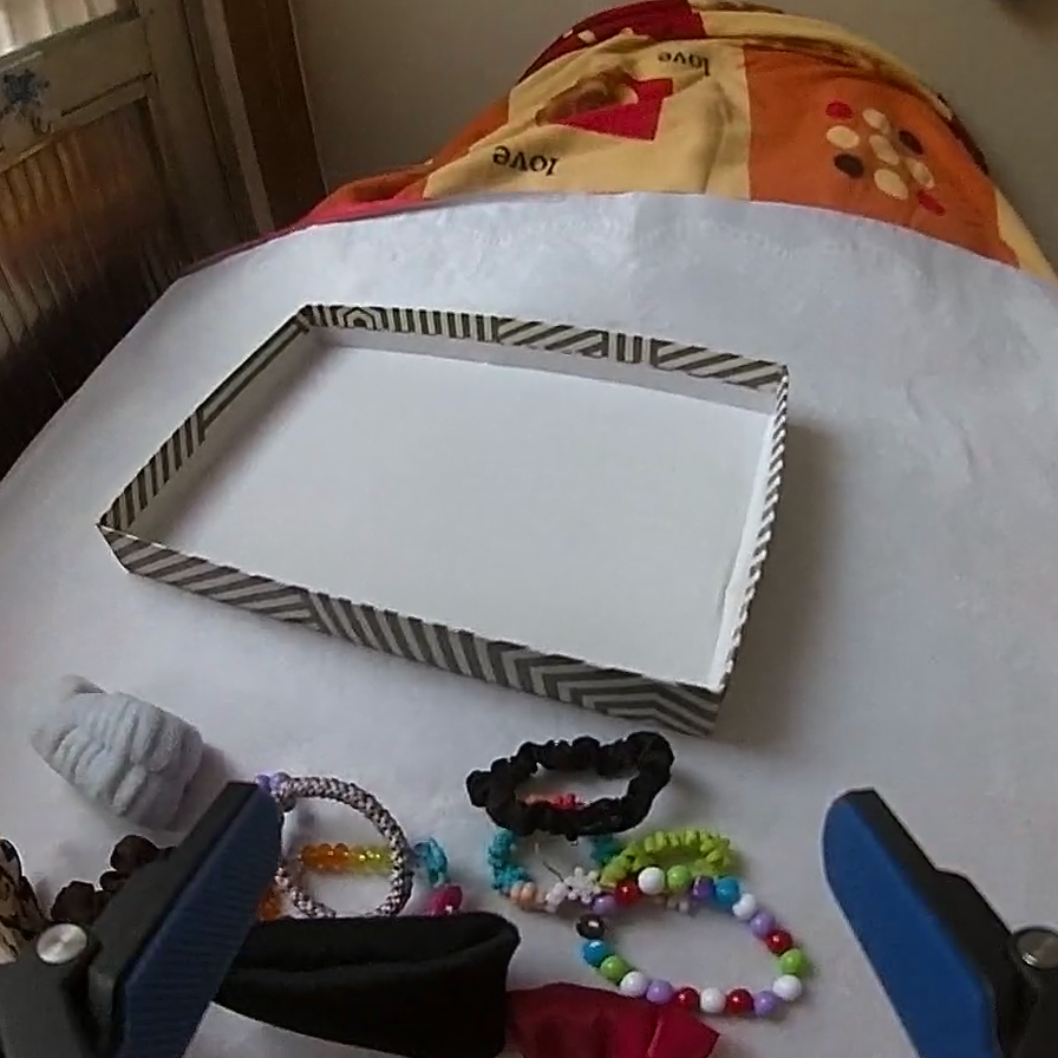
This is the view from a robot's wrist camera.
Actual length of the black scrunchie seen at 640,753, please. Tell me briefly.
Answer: close to 2.9 inches
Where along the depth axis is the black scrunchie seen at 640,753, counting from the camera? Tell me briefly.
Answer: I'd estimate 10.4 inches.
